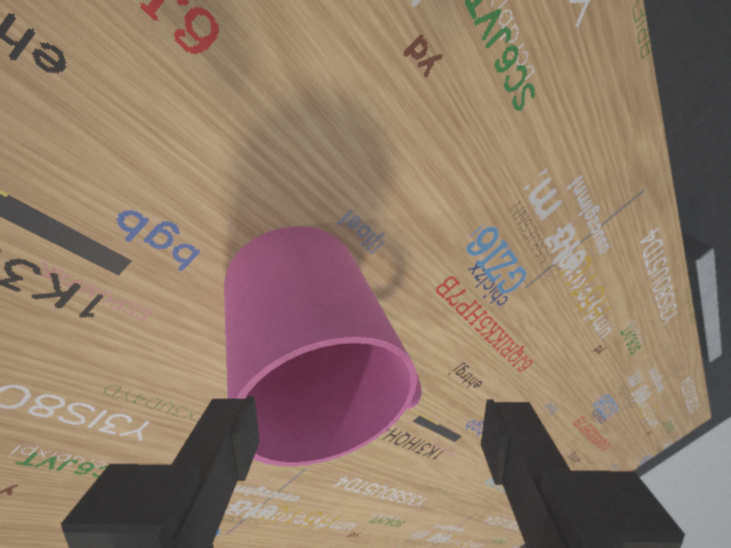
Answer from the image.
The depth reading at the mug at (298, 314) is 14.5 centimetres.
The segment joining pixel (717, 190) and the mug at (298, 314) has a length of 186.1 centimetres.
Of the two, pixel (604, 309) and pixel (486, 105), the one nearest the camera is pixel (486, 105).
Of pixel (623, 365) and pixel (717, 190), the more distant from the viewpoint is pixel (717, 190).
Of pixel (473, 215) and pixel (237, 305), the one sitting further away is pixel (473, 215).
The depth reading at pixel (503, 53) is 18.9 centimetres.
